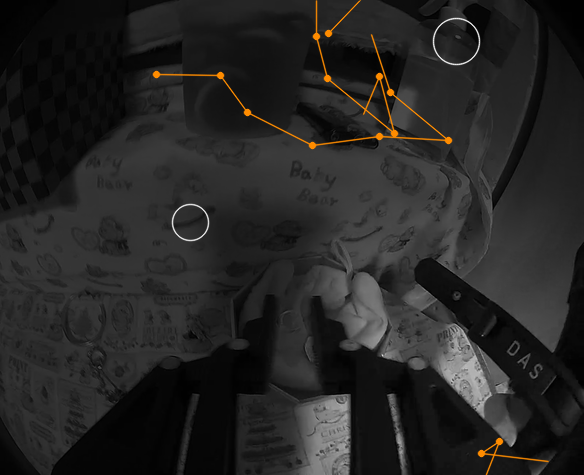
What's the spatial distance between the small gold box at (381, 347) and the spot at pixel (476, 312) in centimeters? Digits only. 7.8
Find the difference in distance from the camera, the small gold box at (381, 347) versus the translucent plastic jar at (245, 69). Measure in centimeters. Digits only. 4.9
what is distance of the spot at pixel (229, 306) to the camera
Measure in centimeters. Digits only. 20.0
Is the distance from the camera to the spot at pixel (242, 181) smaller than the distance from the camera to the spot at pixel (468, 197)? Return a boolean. True
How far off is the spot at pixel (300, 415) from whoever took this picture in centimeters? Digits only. 13.8
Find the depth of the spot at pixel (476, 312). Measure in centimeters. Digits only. 8.5
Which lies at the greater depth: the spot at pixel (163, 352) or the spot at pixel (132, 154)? spot at pixel (163, 352)
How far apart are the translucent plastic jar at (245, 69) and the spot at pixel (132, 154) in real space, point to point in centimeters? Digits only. 8.0
